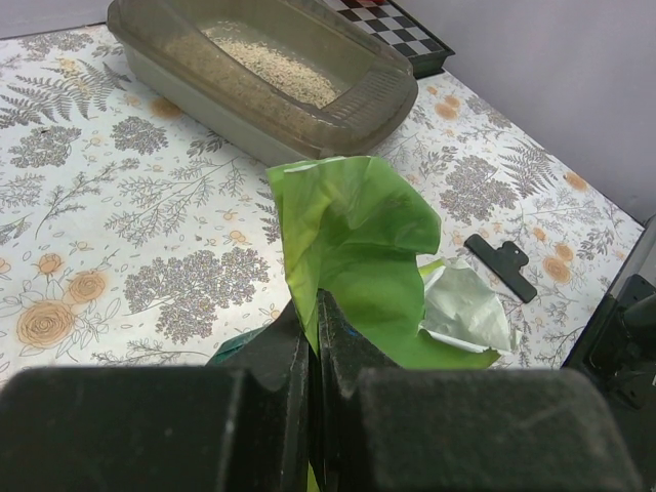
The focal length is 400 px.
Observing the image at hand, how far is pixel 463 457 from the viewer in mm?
30

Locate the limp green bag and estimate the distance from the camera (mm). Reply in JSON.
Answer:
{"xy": [354, 236], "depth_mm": 150}

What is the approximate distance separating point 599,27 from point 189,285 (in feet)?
2.261

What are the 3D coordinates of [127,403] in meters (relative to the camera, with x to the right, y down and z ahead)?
(-0.015, 0.012, 0.032)

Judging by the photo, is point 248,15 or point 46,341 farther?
point 248,15

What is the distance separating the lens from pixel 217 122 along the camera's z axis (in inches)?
18.10

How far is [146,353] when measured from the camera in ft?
1.071

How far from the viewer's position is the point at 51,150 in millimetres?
411

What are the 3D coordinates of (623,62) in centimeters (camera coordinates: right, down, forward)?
(45.3, -28.0, 59.3)

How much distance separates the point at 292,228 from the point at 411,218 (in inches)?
3.04

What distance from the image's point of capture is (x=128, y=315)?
1.114ft

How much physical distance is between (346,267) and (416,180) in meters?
0.406

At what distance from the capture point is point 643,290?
20.74 inches

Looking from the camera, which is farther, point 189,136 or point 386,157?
point 386,157

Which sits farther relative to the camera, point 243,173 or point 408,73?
point 408,73

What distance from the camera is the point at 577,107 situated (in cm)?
66.0

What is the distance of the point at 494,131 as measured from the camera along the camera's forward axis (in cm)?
66.3

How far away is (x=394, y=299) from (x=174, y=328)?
0.761ft
